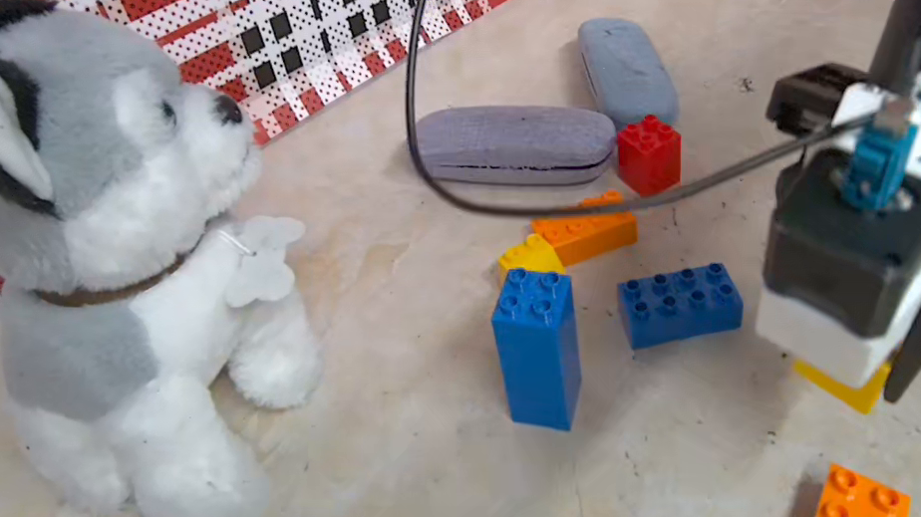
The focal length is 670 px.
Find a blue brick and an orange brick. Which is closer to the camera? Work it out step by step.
Blue brick: at (537, 347), depth ~ 31.4 cm
Orange brick: at (863, 509), depth ~ 28.2 cm
Comparison: 28.2 < 31.4
Answer: orange brick
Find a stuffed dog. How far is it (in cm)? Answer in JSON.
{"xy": [106, 160], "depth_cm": 25.6}
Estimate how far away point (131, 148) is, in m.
0.26
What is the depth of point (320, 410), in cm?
38.0
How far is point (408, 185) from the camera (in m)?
0.53
